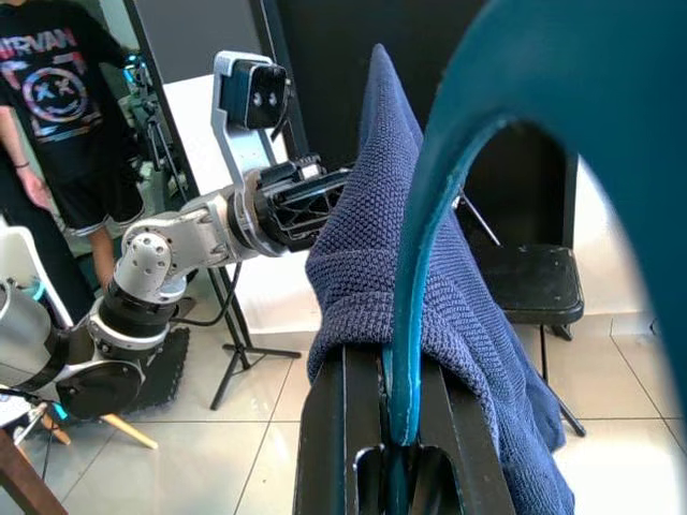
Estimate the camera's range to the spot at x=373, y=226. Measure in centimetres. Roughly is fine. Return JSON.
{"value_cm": 11}
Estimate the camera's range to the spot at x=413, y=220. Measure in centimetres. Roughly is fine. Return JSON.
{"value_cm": 6}
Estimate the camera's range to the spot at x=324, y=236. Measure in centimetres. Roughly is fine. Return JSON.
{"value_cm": 12}
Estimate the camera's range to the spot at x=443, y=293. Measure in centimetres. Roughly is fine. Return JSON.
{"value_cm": 10}
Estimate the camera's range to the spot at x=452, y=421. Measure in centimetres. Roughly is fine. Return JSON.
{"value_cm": 7}
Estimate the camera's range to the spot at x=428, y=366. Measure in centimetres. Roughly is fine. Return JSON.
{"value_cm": 8}
